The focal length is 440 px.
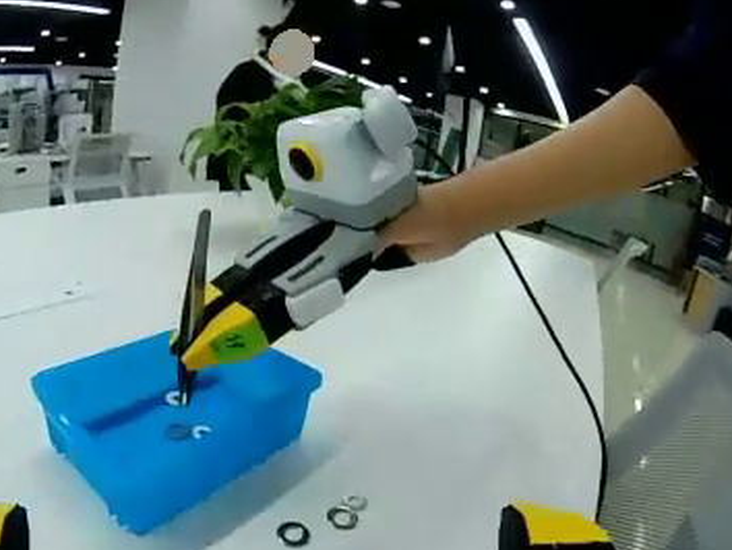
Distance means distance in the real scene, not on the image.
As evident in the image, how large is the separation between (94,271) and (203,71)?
9.931ft

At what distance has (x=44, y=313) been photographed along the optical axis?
0.384 m

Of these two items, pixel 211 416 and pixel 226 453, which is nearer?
pixel 226 453

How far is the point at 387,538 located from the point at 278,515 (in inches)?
2.72

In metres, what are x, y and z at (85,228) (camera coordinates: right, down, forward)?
(-0.543, -0.104, 0.729)

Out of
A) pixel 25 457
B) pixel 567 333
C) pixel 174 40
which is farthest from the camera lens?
pixel 174 40

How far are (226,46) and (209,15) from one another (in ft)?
1.018

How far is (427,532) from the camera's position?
0.790 ft

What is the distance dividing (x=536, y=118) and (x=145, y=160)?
16.152ft

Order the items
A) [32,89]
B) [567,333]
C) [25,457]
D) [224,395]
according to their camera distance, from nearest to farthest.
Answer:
[25,457]
[224,395]
[567,333]
[32,89]

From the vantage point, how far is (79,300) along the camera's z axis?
0.432 metres

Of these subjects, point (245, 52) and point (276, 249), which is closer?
point (276, 249)

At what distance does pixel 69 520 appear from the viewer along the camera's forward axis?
0.173 meters

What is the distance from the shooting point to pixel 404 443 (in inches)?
12.92

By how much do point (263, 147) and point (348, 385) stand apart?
48.2 cm

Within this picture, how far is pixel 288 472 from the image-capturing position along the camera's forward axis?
0.879ft

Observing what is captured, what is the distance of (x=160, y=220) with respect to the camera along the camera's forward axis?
88.1cm

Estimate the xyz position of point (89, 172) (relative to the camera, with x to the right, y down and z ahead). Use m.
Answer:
(-1.772, -0.730, 2.410)

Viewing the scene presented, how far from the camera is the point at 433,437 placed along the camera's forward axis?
1.125 ft

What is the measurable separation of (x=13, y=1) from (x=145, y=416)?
5.457 meters

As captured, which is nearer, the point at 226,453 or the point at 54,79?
the point at 226,453

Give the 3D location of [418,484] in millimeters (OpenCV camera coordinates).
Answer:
(44, 146, 284)

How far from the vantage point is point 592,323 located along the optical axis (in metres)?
0.775
